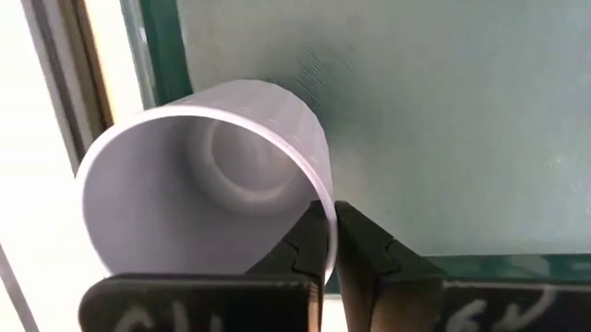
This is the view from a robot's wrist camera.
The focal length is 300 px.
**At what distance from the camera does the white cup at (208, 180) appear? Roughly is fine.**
It's 7 inches away.

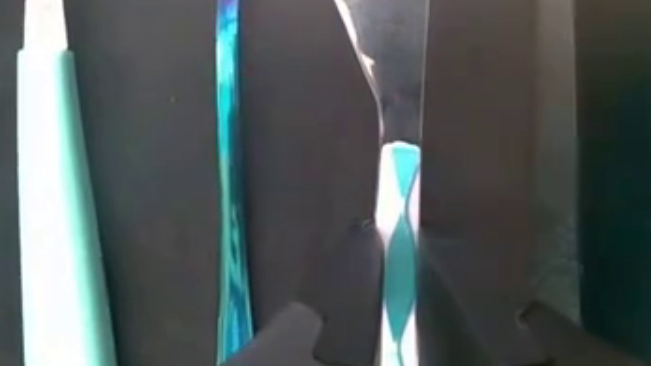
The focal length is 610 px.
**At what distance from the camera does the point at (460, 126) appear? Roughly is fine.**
It's 4 inches away.

